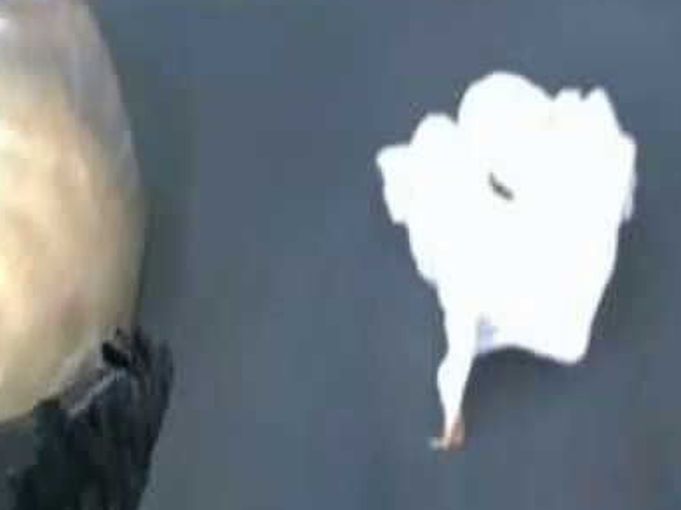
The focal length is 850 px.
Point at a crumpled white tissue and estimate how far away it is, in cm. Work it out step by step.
Position in the image: (514, 218)
Opposite edges: (417, 271), (623, 228)
Apparent span = √((623 - 417)² + (271 - 228)²) = 210 px
Physical span ≈ 4.7 cm
Depth = focal length × physical span / apparent span = 850 × 4.7 / 210 = 19.0 cm
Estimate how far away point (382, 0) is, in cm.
24.5
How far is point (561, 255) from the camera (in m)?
0.178
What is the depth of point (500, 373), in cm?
19.0
